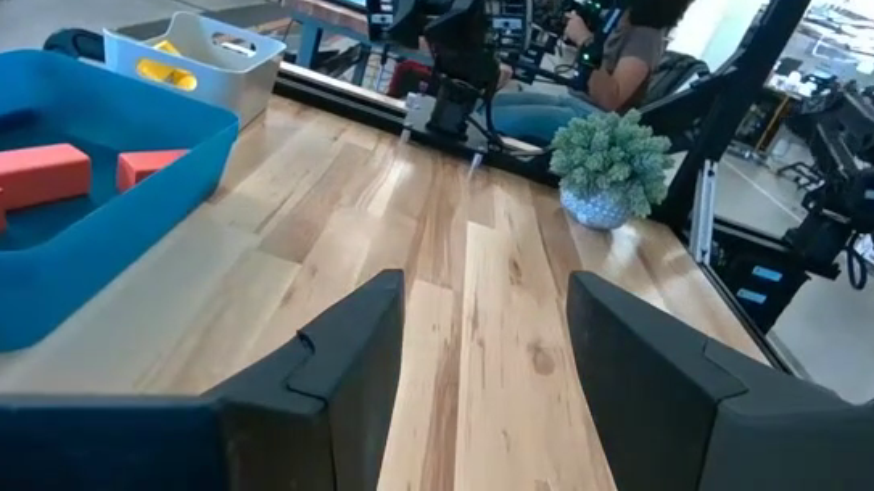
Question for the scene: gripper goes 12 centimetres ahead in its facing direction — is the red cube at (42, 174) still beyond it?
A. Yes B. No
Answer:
A
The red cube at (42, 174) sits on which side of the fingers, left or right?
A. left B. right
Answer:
A
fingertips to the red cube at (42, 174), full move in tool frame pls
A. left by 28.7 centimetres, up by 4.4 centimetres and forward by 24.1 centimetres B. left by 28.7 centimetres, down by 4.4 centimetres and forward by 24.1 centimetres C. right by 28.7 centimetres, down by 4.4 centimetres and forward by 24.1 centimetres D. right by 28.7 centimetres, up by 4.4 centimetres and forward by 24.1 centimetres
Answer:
B
